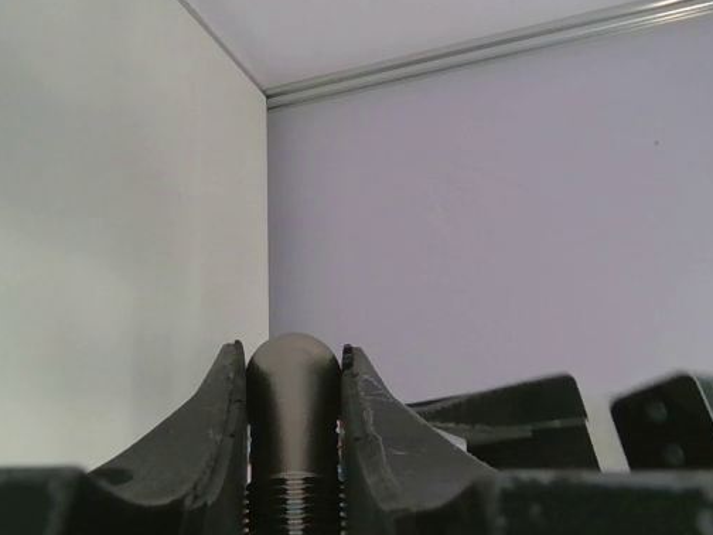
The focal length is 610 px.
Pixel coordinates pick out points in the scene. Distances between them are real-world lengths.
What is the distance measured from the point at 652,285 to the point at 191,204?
0.610 m

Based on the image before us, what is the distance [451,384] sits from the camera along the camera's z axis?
874 millimetres

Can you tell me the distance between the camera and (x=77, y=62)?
22.05 inches

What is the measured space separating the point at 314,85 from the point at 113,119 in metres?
0.478

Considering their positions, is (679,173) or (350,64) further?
(350,64)

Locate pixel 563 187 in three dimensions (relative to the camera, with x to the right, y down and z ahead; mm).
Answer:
(293, -113, 897)

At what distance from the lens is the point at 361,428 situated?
3.75 inches

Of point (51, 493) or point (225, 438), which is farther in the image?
point (225, 438)

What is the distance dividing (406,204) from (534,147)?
201 millimetres

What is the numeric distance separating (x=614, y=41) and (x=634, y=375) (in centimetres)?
48.2

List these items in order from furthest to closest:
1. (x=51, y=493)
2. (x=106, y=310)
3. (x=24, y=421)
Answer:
(x=106, y=310) > (x=24, y=421) > (x=51, y=493)

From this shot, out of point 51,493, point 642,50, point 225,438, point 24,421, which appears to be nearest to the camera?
point 51,493

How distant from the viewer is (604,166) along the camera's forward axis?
0.889 meters

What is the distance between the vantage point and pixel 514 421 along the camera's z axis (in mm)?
246

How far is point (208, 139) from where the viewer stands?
31.45 inches

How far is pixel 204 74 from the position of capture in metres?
0.810

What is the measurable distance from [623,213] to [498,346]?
0.248 m

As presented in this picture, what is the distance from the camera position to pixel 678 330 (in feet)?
2.676

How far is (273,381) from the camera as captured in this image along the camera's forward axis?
0.125 metres

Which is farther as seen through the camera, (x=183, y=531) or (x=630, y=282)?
(x=630, y=282)

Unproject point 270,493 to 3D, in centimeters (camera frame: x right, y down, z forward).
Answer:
(-1.7, 4.3, 11.4)

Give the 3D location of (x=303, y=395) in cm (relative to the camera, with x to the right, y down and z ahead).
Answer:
(-1.1, 2.6, 12.3)

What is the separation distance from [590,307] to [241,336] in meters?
0.477
